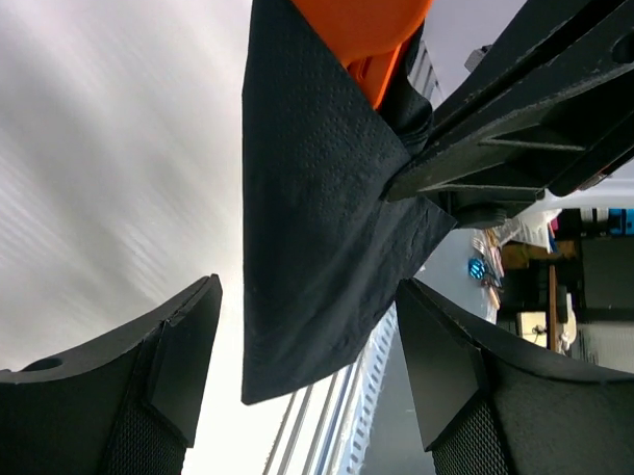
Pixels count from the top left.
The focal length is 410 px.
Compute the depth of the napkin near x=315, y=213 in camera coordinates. ~0.134 metres
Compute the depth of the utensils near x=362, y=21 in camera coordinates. ~0.092 metres
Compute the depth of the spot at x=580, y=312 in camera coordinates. ~3.997 metres
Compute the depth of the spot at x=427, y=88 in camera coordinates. ~0.644 metres
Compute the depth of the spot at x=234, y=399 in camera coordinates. ~0.264 metres
